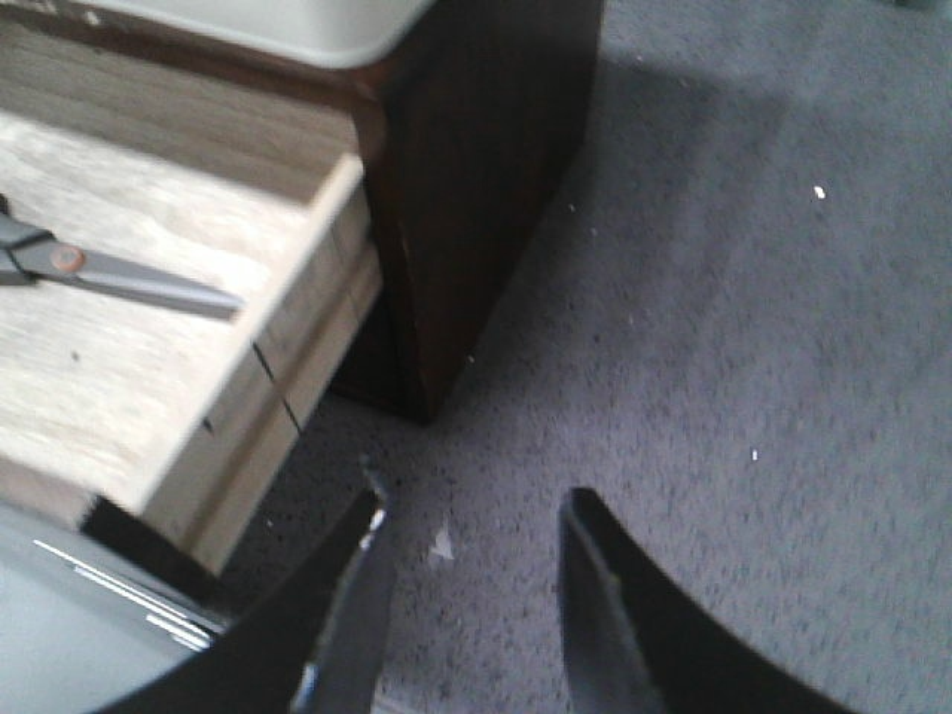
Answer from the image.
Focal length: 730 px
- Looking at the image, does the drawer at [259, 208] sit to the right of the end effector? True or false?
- false
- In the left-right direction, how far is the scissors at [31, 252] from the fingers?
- 172 millimetres left
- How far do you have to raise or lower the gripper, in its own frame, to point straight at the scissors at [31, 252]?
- 3 millimetres up
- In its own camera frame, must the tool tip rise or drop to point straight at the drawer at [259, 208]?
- up
